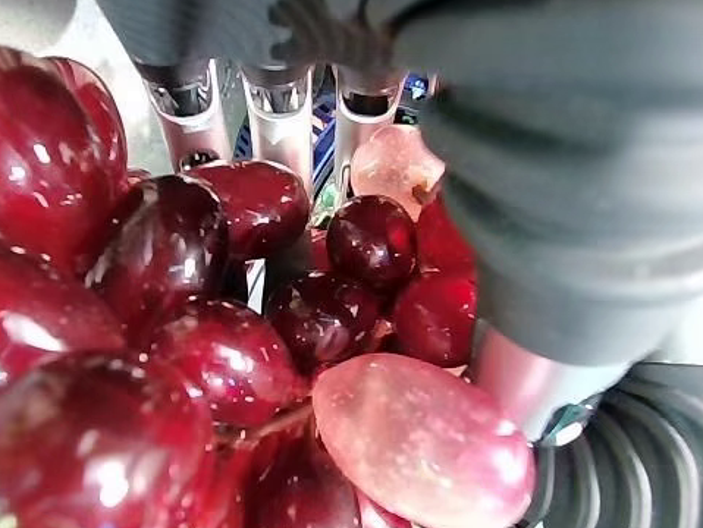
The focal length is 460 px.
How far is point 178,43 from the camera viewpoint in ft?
0.27

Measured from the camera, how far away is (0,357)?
60 millimetres

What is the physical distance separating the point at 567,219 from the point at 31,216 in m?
0.08

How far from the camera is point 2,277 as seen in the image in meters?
0.06

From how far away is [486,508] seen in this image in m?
0.07

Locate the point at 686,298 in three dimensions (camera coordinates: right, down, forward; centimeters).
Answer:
(4.5, 0.5, 6.5)

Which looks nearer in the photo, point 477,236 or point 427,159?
point 477,236

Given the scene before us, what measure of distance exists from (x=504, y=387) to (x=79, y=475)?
0.07 metres

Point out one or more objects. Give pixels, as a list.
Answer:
- grapes (138, 367)

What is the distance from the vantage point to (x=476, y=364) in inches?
3.34

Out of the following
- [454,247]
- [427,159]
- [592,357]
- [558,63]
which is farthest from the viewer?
[427,159]

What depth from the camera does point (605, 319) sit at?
2.64 inches

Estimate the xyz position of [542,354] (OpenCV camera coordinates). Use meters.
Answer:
(0.031, 0.015, 0.075)

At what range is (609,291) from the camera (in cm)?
6.4

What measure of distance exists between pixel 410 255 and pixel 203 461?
0.06 metres

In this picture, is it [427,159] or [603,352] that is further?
[427,159]

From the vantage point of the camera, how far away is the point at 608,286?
0.209 feet

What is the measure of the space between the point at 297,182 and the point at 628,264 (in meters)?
0.08
